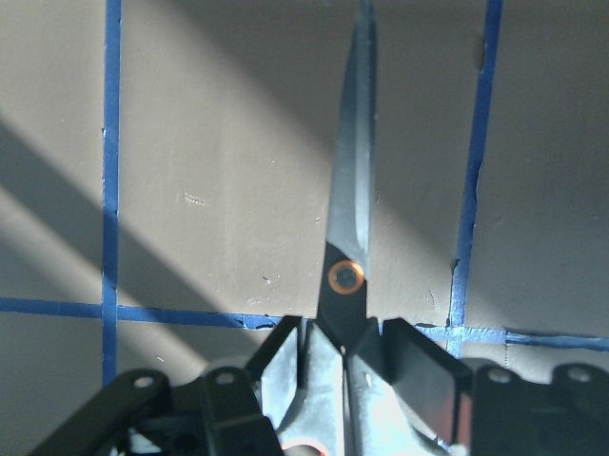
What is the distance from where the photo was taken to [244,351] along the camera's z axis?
306 millimetres

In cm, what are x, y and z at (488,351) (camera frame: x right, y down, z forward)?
(12.1, 8.6, 30.7)

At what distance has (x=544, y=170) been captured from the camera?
292 millimetres

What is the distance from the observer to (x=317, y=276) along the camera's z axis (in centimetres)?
29.9

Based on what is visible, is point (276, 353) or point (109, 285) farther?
point (109, 285)

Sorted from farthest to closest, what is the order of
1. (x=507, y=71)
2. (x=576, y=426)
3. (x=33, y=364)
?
(x=33, y=364) > (x=507, y=71) > (x=576, y=426)

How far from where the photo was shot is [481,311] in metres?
0.303

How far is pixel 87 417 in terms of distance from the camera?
90 mm

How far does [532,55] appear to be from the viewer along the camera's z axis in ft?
0.925

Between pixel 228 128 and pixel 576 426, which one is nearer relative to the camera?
pixel 576 426

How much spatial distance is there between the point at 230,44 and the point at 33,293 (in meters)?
0.213

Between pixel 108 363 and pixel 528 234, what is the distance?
0.981 feet

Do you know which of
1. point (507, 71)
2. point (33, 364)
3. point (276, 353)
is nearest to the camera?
point (276, 353)

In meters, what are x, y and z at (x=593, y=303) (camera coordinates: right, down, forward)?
(0.192, 0.053, 0.303)

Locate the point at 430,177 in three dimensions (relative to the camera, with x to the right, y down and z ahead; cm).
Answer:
(7.7, -3.3, 29.1)

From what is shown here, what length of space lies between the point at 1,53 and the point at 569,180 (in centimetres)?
37.5

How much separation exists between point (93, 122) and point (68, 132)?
0.73 inches

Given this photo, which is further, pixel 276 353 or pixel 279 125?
pixel 279 125

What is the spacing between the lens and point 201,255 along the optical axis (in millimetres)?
297

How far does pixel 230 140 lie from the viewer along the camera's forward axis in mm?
287

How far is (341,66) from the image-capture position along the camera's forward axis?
11.08 inches

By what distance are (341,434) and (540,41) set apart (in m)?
0.272
